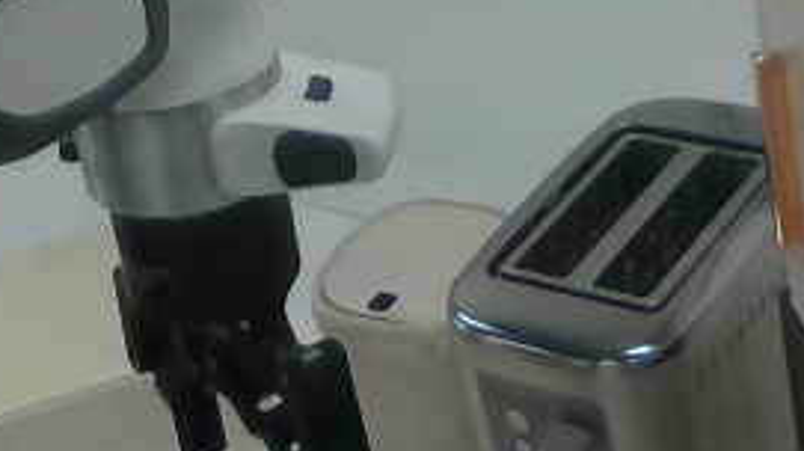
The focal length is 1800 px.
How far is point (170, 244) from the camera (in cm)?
71.9
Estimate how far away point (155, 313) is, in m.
0.74
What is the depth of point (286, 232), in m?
0.74
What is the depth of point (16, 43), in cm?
60.5
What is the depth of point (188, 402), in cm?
83.6
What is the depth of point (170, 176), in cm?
69.6
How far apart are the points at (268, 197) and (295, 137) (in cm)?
4.6
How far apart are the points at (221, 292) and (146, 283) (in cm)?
3.2
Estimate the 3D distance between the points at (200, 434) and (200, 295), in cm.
13.8
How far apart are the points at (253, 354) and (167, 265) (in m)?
0.05
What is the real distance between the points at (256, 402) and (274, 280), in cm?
6.1
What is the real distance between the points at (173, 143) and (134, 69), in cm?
5.0
